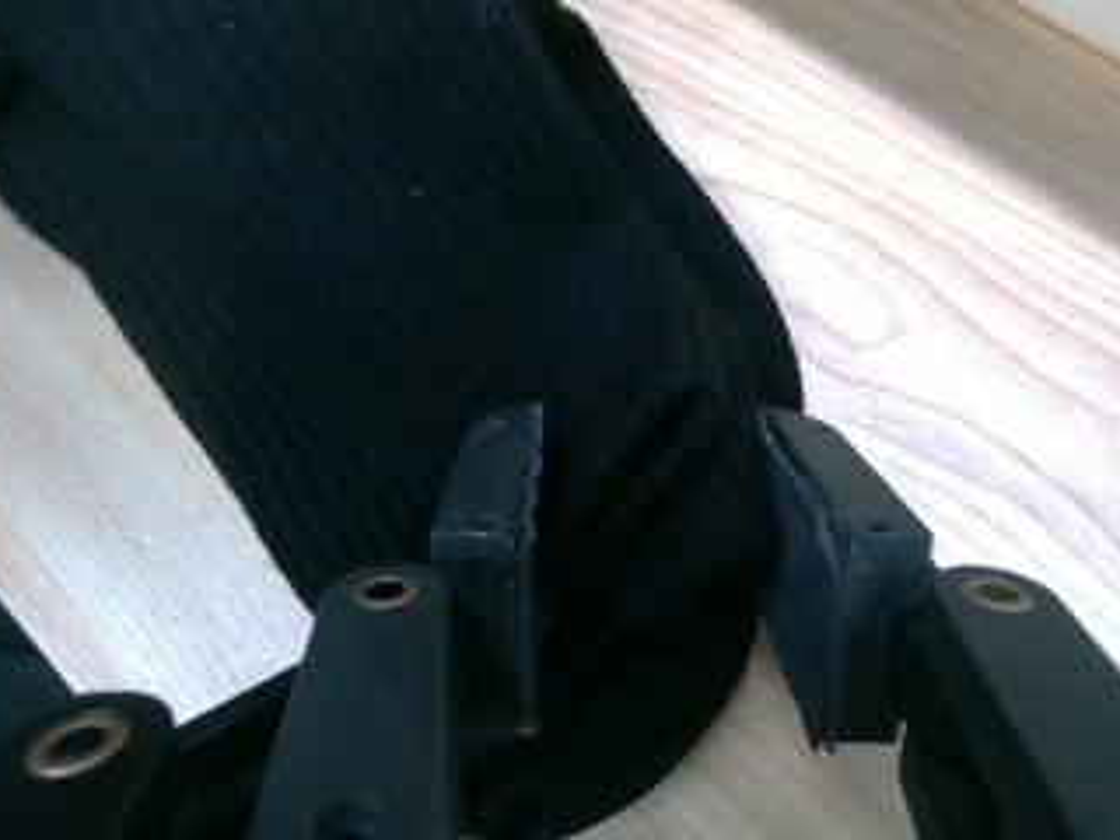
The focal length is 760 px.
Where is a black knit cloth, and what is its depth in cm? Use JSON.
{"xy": [365, 197], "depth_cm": 9.6}
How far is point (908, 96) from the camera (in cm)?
12.6
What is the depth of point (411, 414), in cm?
9.7
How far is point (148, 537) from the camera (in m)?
0.132
